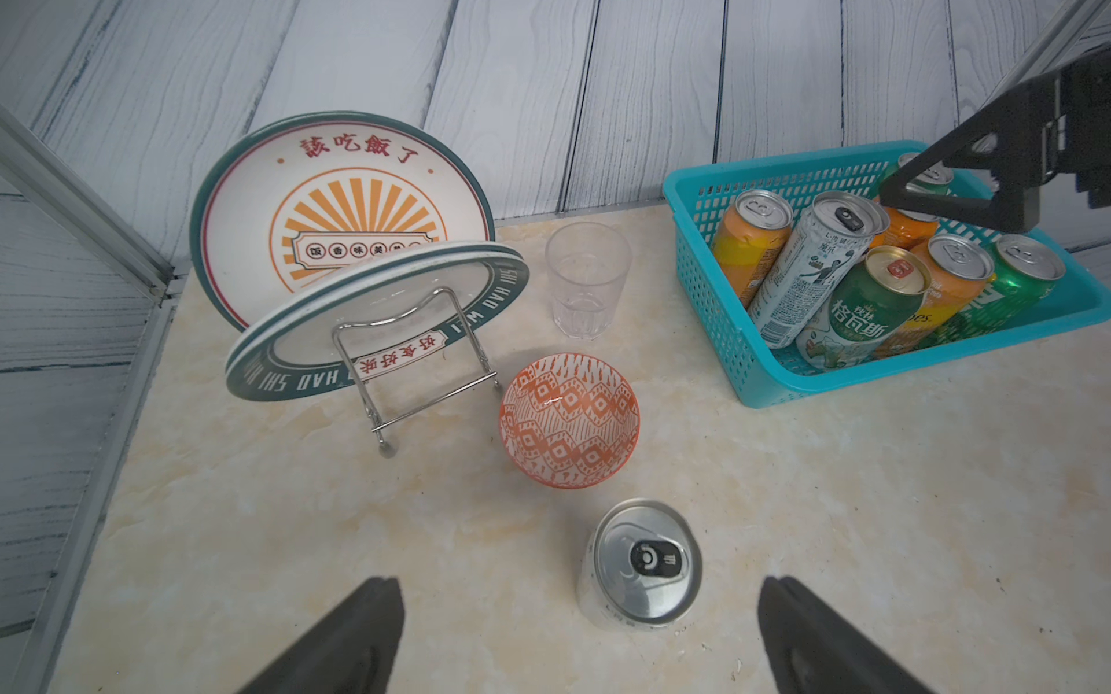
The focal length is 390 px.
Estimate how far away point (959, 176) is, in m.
0.414
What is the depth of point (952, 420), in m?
0.393
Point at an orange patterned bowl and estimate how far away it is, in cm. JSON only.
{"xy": [569, 420], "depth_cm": 36.1}
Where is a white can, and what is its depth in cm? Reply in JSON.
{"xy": [642, 562], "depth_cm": 18.5}
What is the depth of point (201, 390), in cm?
37.0
